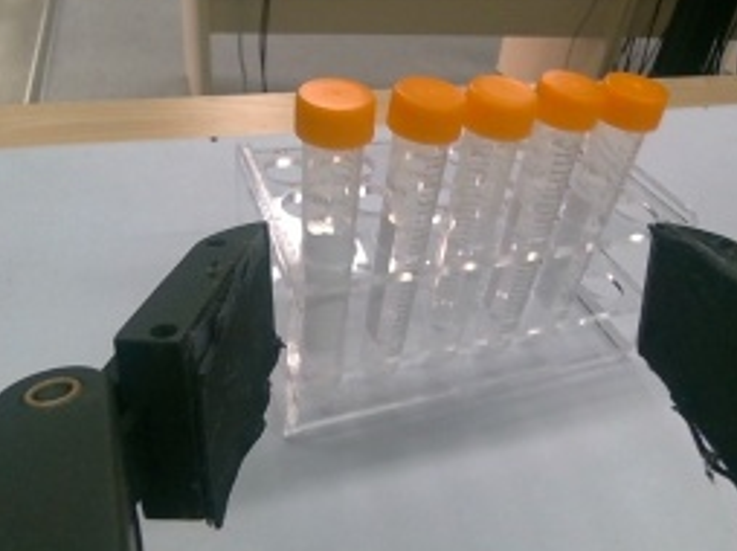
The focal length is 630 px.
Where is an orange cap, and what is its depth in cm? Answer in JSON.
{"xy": [338, 105], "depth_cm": 15.8}
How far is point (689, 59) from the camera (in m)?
1.481
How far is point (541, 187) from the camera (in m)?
0.201
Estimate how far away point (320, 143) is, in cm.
16.4
